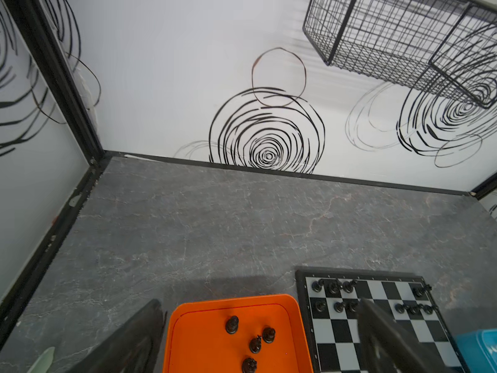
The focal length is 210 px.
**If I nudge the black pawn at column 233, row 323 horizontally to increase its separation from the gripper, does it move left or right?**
Left.

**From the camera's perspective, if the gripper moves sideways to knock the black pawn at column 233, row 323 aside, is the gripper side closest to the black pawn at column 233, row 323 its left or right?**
Left.

